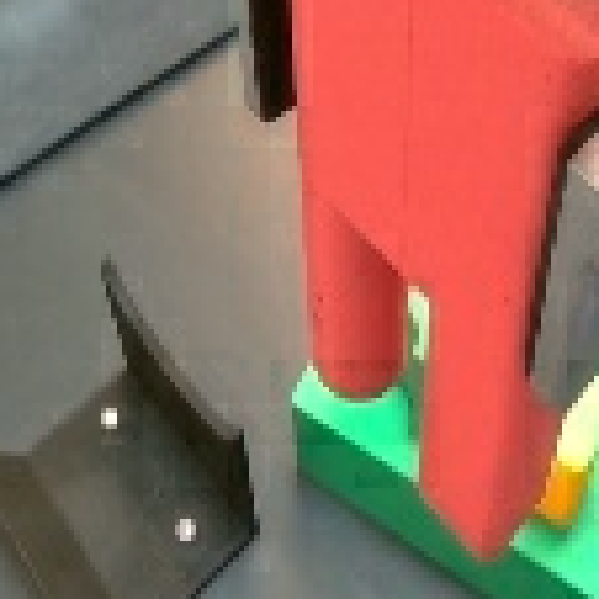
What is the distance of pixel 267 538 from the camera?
0.456 metres

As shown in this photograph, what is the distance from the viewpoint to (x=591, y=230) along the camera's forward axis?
0.343 feet

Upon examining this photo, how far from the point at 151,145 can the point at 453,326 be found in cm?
50.9

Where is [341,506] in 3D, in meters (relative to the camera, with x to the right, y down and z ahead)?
(0.025, 0.088, 0.463)

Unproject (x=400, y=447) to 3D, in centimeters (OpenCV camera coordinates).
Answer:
(5.2, 5.7, 42.0)

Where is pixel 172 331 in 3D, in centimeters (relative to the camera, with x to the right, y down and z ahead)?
(-7.9, 1.6, 53.5)

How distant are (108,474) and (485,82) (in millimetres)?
399

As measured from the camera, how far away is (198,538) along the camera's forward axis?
0.451 metres

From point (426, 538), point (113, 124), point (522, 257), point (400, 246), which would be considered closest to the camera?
point (522, 257)

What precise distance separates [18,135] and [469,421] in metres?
0.525

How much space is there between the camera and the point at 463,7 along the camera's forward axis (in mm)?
110

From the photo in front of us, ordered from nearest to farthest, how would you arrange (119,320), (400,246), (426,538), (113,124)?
(400,246) < (426,538) < (119,320) < (113,124)

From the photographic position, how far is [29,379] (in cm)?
52.3

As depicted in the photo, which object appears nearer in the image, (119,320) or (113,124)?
(119,320)

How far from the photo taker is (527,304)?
0.125 meters

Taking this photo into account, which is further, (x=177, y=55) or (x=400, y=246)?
(x=177, y=55)

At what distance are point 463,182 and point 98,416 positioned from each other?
0.404 metres

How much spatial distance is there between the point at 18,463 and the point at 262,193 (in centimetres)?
21.7

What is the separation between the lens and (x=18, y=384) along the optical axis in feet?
1.710

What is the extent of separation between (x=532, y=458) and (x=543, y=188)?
0.056 m

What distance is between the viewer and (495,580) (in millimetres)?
413

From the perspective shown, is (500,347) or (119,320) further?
(119,320)

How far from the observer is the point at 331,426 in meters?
0.431
